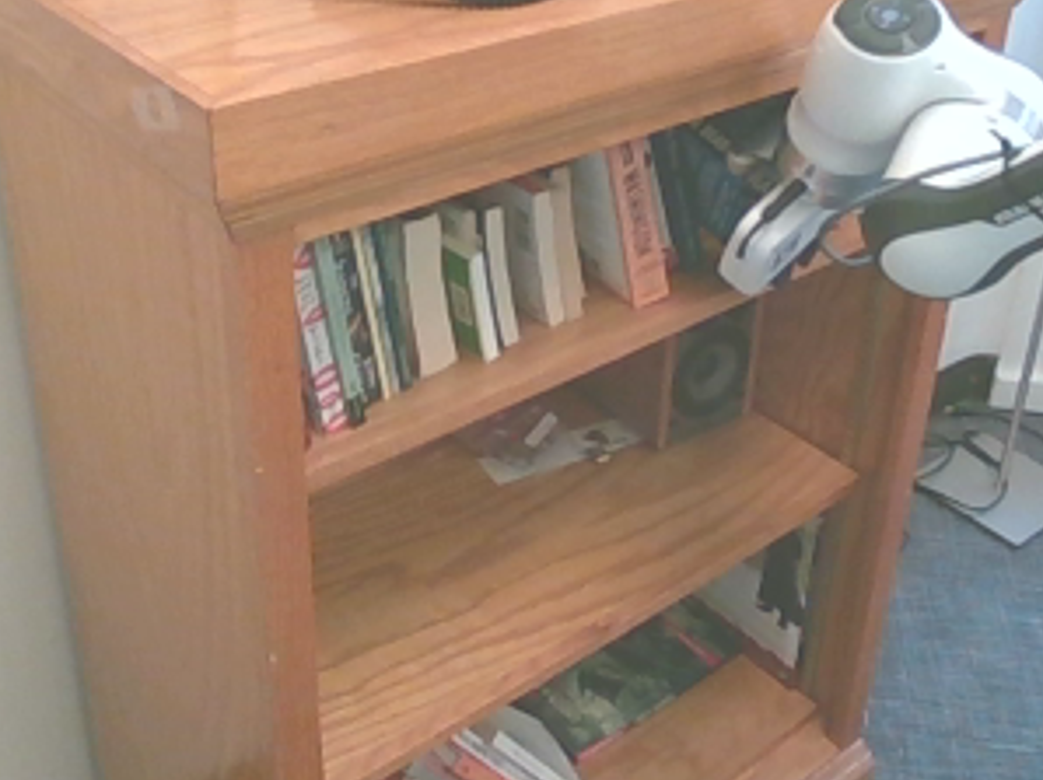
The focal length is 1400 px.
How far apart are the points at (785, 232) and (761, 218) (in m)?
0.03
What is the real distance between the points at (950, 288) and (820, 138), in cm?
15.0
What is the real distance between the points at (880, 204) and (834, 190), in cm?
11.7
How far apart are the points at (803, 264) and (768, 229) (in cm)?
18.1
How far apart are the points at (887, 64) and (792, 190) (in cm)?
15.4
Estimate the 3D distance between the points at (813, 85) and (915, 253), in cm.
14.3
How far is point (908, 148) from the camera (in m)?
0.94
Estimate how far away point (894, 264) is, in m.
0.93
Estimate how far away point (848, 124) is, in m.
0.97
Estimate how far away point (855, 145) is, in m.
0.99
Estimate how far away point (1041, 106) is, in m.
0.94
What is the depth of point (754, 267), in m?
1.07
